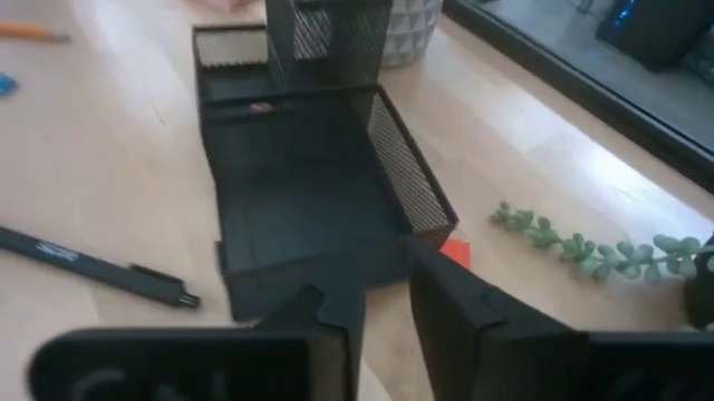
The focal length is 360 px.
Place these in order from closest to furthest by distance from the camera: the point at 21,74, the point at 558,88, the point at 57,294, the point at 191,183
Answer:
the point at 57,294 → the point at 191,183 → the point at 21,74 → the point at 558,88

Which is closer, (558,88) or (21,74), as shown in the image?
(21,74)

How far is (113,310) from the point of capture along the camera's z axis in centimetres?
17.0

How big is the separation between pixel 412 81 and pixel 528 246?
0.176 m

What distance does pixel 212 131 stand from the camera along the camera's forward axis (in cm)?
20.9

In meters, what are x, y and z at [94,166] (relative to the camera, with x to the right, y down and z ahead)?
(-0.162, -0.021, 0.223)

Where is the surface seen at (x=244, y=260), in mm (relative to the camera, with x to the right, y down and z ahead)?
(-58, 31, 191)

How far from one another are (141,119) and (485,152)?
0.250 meters

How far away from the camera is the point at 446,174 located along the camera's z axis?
0.254m

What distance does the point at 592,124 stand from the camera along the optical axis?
313mm

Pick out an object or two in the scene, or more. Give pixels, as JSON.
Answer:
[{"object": "orange-red eraser", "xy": [456, 255]}]

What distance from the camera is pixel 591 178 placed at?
0.877ft

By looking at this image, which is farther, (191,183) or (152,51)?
(152,51)

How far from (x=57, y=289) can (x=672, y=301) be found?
32.4cm

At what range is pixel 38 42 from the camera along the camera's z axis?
0.288m

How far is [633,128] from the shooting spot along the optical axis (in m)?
0.301

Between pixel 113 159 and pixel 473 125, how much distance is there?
10.23 inches

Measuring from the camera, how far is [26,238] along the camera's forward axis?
18.2 cm
